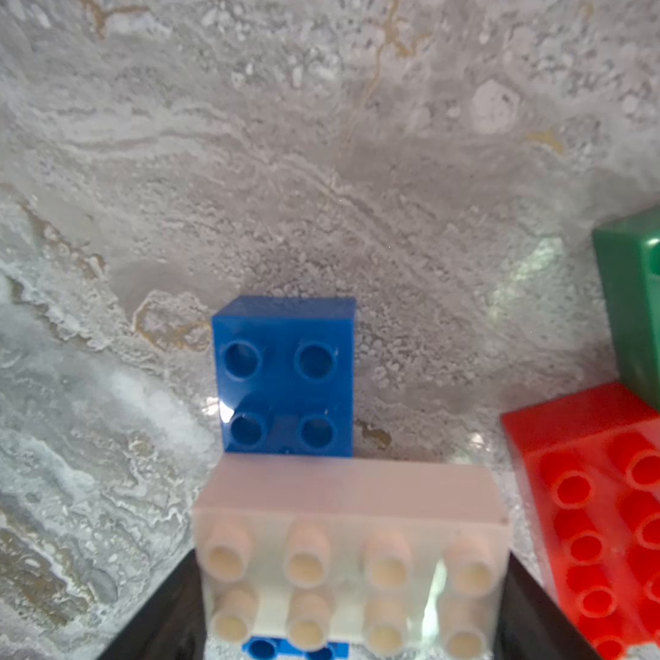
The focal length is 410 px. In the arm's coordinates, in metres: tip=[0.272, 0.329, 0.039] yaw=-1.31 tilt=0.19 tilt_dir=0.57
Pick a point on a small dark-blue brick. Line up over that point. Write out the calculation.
Small dark-blue brick: pixel (285, 374)
Going straight down, the gripper lands at: (346, 572)
Error right in the image ≈ -0.015 m
Error up in the image ≈ 0.042 m
Image right, in the arm's axes = (cos(yaw), sin(yaw)) = (cos(-1.31), sin(-1.31)) = (0.258, -0.966)
Image up, in the arm's axes = (-sin(yaw), cos(yaw)) = (0.966, 0.258)
Move = error right * image right + error up * image up = -0.015 * (0.258, -0.966) + 0.042 * (0.966, 0.258) = (0.037, 0.025) m
Goal = tip + move = (0.272, 0.329) + (0.037, 0.025) = (0.309, 0.354) m
Distance to move = sqrt(0.037^2 + 0.025^2) = 0.045 m
Lined up before the move (within 0.02 m)? 0.045 >= 0.02, so no
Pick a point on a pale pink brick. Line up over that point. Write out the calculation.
Pale pink brick: pixel (353, 505)
Going straight down, the gripper lands at: (346, 572)
Error right in the image ≈ 0.002 m
Error up in the image ≈ 0.022 m
Image right, in the arm's axes = (cos(yaw), sin(yaw)) = (cos(-1.31), sin(-1.31)) = (0.258, -0.966)
Image up, in the arm's axes = (-sin(yaw), cos(yaw)) = (0.966, 0.258)
Move = error right * image right + error up * image up = 0.002 * (0.258, -0.966) + 0.022 * (0.966, 0.258) = (0.022, 0.004) m
Goal = tip + move = (0.272, 0.329) + (0.022, 0.004) = (0.294, 0.333) m
Distance to move = sqrt(0.022^2 + 0.004^2) = 0.022 m
Lined up before the move (within 0.02 m)? 0.022 >= 0.02, so no
